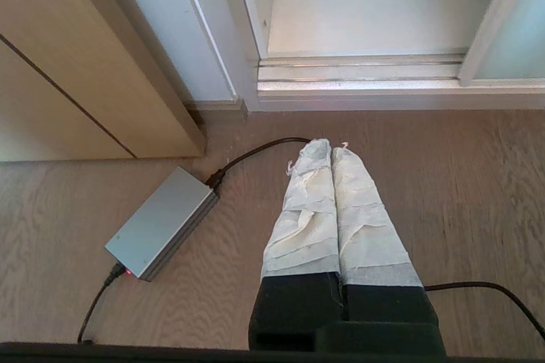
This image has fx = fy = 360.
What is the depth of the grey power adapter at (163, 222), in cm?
65.3
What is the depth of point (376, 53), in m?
0.813
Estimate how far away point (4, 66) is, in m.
0.513
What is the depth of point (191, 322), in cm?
66.2
